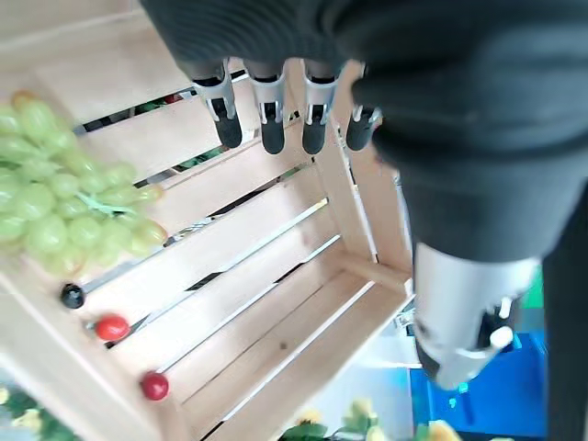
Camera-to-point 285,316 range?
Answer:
37.4 cm.
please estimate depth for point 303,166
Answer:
37.1 cm.
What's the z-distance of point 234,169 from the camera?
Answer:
32.3 cm.
